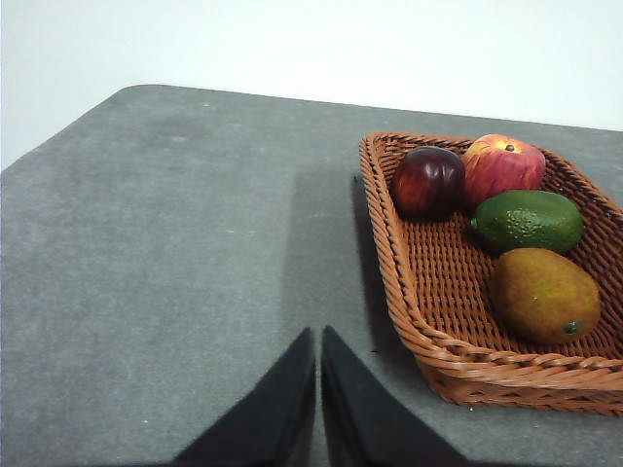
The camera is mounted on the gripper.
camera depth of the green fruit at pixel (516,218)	32.9 centimetres.
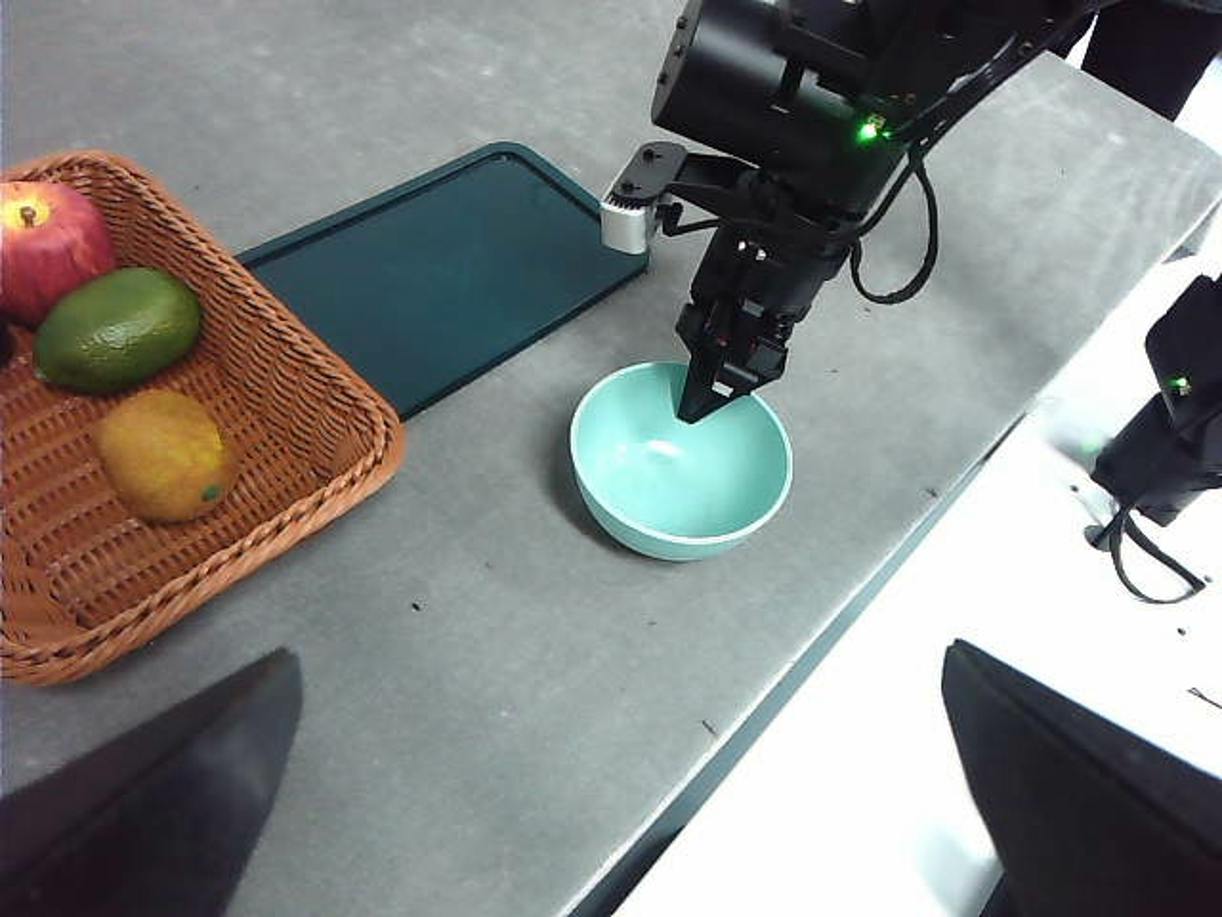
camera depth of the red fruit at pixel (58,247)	44.2 centimetres.
